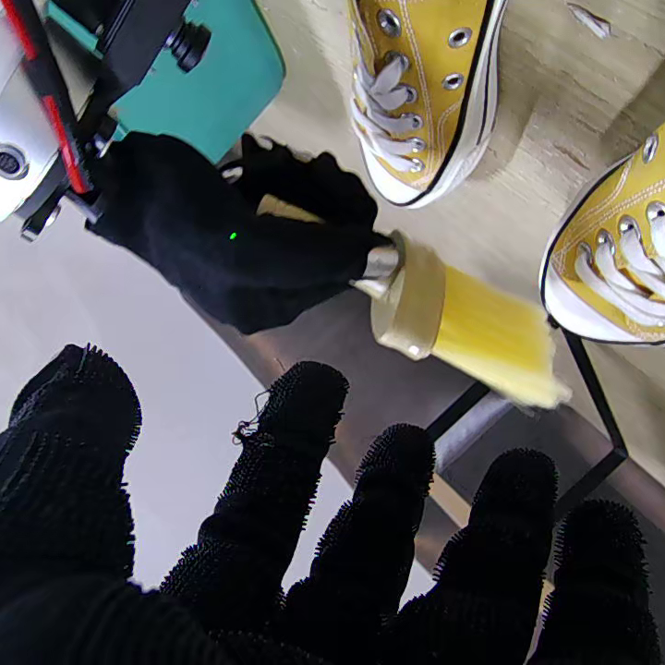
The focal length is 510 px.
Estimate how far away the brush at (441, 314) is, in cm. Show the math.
Physical span ≈ 9.1 cm
Opposite edges: (364, 274), (553, 372)
Span in the image = sqrt((553 - 364)^2 + (372 - 274)^2) = 213 px
Distance = focal length * physical span / span in the image = 510 * 9.1 / 213 = 21.8 cm
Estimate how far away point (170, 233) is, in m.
0.191
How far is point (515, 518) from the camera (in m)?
0.107
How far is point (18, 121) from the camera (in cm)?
16.2
